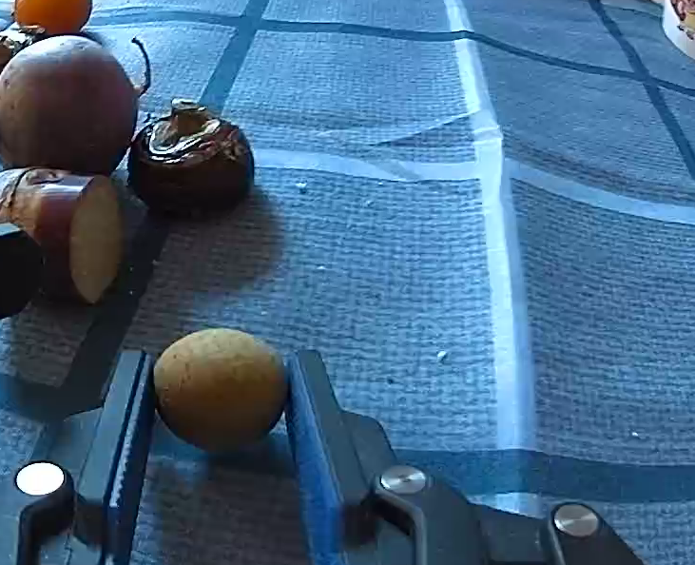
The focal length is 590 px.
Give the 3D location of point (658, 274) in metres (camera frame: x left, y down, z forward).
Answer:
(-0.105, 0.000, 0.176)

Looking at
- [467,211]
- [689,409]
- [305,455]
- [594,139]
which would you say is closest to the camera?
[305,455]

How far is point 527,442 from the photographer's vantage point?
0.133 meters

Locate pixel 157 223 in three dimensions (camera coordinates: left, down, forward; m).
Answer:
(0.057, -0.018, 0.170)

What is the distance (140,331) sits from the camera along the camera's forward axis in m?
0.144

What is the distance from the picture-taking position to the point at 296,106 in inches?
8.52

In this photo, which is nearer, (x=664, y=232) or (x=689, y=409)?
(x=689, y=409)

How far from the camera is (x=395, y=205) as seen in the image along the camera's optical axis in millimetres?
183

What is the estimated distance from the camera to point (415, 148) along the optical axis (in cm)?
20.2

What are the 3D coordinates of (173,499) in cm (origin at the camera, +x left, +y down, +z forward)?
(3.5, 4.8, 11.7)

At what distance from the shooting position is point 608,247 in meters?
0.180

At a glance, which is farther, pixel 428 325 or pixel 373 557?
pixel 428 325

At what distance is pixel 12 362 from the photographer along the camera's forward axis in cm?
13.1

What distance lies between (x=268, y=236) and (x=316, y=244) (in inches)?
0.57

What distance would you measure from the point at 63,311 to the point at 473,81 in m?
0.180

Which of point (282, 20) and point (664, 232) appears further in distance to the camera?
point (282, 20)

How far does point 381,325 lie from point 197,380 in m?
0.060

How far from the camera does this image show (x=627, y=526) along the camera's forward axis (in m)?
0.121

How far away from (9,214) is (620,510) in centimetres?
16.7

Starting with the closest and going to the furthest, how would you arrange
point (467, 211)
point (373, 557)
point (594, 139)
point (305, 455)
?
point (373, 557), point (305, 455), point (467, 211), point (594, 139)

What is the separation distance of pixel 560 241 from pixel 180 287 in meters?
0.116

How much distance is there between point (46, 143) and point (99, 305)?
4.9 cm

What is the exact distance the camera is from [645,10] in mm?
327
